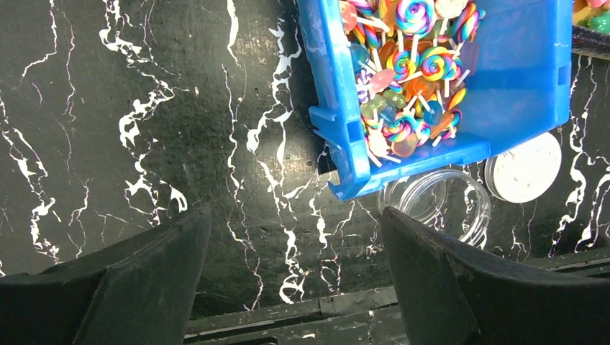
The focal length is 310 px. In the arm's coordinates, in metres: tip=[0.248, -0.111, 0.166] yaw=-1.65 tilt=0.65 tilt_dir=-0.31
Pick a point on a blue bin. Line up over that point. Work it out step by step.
Blue bin: pixel (515, 104)
Where the gripper would land: (268, 155)
Gap right in the picture ≈ 0.177 m
Gap up in the picture ≈ 0.050 m
Picture right, in the arm's axes = (cos(yaw), sin(yaw)) = (cos(-1.65), sin(-1.65)) = (-0.079, -0.997)
Picture up, in the arm's axes = (-sin(yaw), cos(yaw)) = (0.997, -0.079)
Move = gap right × picture right + gap up × picture up = 0.177 × (-0.079, -0.997) + 0.050 × (0.997, -0.079) = (0.036, -0.180) m
New position = tip + move = (0.248, -0.111) + (0.036, -0.180) = (0.284, -0.291) m
Distance to move = √(0.036² + (-0.180)²) = 0.184 m
Lined up before the move (within 0.02 m)? 0.184 ≥ 0.02, so no
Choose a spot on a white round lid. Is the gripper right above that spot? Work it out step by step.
White round lid: pixel (521, 172)
Where the gripper would land: (268, 155)
Gap right in the picture ≈ 0.271 m
Gap up in the picture ≈ -0.023 m
Picture right, in the arm's axes = (cos(yaw), sin(yaw)) = (cos(-1.65), sin(-1.65)) = (-0.079, -0.997)
Picture up, in the arm's axes = (-sin(yaw), cos(yaw)) = (0.997, -0.079)
Move = gap right × picture right + gap up × picture up = 0.271 × (-0.079, -0.997) + (-0.023) × (0.997, -0.079) = (-0.044, -0.268) m
New position = tip + move = (0.248, -0.111) + (-0.044, -0.268) = (0.204, -0.379) m
Distance to move = √((-0.044)² + (-0.268)²) = 0.272 m
Lined up (within 0.02 m)? 0.272 ≥ 0.02, so no
